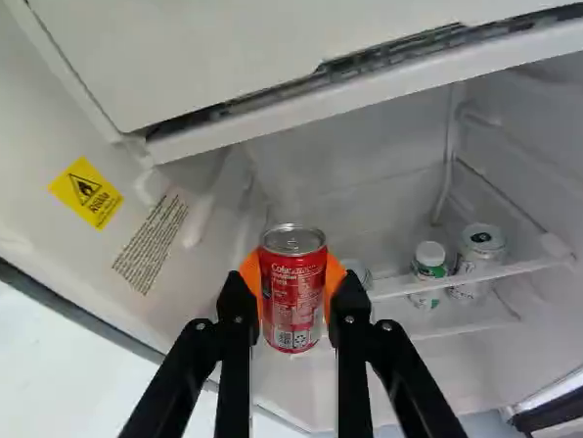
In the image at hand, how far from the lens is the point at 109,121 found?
14.3 cm

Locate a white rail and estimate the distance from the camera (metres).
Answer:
(520,267), 0.272 metres

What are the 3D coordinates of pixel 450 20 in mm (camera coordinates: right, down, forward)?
(81, -102, 117)

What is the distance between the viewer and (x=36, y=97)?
0.12 metres

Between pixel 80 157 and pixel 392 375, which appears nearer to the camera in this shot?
pixel 392 375

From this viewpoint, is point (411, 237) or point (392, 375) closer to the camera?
point (392, 375)

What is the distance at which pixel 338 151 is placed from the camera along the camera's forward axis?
45.2cm

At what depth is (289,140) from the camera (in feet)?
1.44

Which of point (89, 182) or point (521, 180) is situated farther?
point (521, 180)

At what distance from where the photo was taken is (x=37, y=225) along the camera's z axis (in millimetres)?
106

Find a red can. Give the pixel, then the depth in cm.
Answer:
[293, 291], 17.5 cm

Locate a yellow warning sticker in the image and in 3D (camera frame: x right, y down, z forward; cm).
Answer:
(86, 191), at (-11.5, -1.5, 13.2)

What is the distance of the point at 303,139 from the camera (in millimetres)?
438

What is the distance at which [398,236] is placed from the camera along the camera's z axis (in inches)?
21.72

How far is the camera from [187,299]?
0.634 ft

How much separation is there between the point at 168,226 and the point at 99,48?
11.7 centimetres

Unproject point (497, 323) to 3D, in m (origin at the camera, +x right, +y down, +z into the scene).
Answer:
(0.351, 0.179, 0.384)

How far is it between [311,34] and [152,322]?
19.5 cm

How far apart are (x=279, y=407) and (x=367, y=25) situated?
0.43 m

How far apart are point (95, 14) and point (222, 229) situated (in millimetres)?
204
